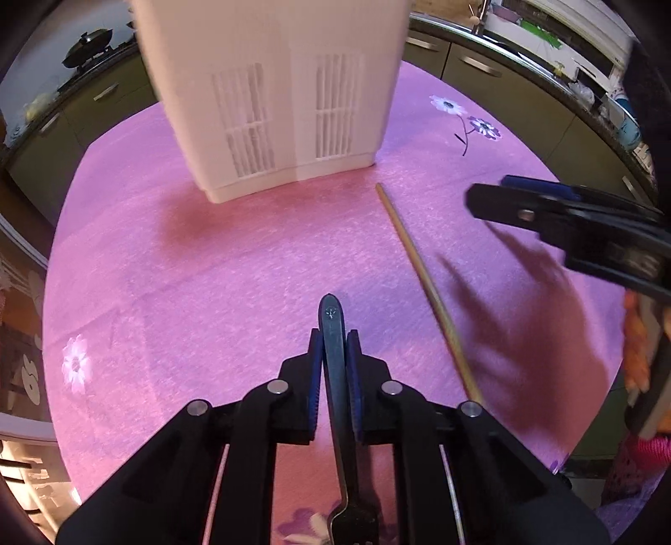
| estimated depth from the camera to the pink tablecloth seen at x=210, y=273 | 5.7 in |
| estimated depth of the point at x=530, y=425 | 4.2 in |
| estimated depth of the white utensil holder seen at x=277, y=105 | 4.5 in |
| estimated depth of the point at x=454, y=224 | 6.7 in |
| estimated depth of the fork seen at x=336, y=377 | 4.1 in |
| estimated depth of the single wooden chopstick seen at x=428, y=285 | 5.8 in |
